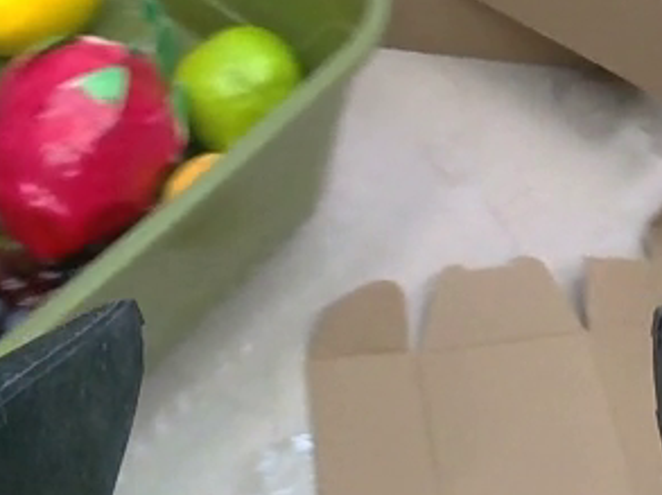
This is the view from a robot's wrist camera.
<question>which is nearer, the spot at pixel (482,50) or the spot at pixel (319,21)
1: the spot at pixel (319,21)
2: the spot at pixel (482,50)</question>
<answer>1</answer>
<question>does the spot at pixel (423,236) sit closer to the lens than the spot at pixel (335,111) does
1: Yes
2: No</question>
<answer>2</answer>
<question>How far from the camera would you say the spot at pixel (190,328) is?
1: 174 millimeters
2: 107 millimeters
3: 460 millimeters
4: 283 millimeters</question>
<answer>3</answer>
<question>Give me the range from the camera to the spot at pixel (572,340).
1: 226 millimeters
2: 152 millimeters
3: 337 millimeters
4: 502 millimeters</question>
<answer>4</answer>
<question>How far away does the spot at pixel (231,428) sit from the point where this was shot?
1: 465 millimeters
2: 850 millimeters</question>
<answer>1</answer>
<question>How far off is the spot at pixel (231,428) from the spot at pixel (319,21)?
1: 124 millimeters
2: 217 millimeters</question>
<answer>2</answer>
